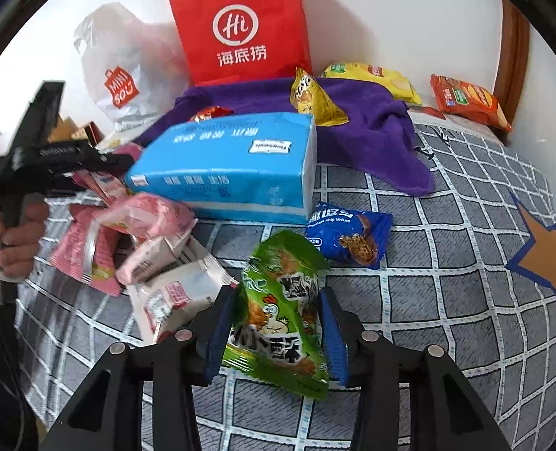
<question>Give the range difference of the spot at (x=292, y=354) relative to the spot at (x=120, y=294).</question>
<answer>Approximately -2.3 inches.</answer>
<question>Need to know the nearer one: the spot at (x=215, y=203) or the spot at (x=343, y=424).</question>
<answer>The spot at (x=343, y=424) is nearer the lens.</answer>
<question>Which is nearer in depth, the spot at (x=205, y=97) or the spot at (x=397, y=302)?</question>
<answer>The spot at (x=397, y=302) is the nearer one.</answer>
